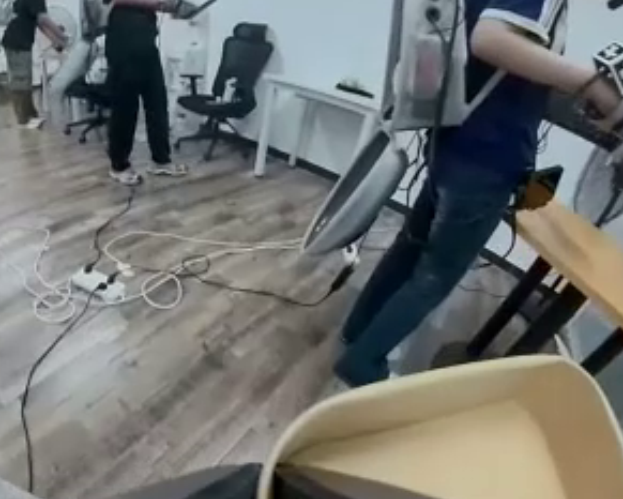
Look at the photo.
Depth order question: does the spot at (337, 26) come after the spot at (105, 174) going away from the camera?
yes
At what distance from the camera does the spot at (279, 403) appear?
0.94 metres
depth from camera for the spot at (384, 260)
1.10 metres
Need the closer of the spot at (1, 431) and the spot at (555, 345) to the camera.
the spot at (1, 431)
